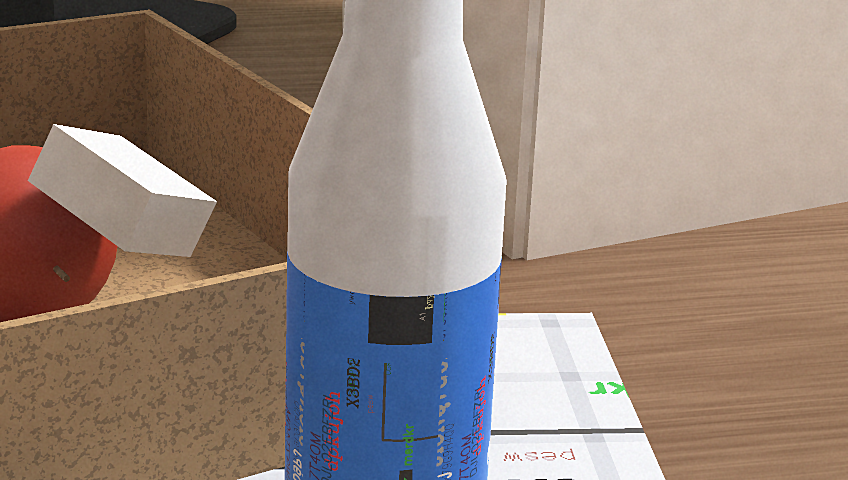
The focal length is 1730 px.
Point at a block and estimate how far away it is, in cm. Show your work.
Pixel: (121, 192)
Edge pixels: (46, 141), (196, 243)
Size in the image = √((196 - 46)² + (243 - 141)²) = 181 px
Actual size ≈ 6.5 cm
Distance from the camera = focal length × actual size / size in the image = 1730 × 6.5 / 181 = 62.1 cm
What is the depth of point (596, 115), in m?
0.758
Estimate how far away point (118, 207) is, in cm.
60.9
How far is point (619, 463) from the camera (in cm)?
60.9
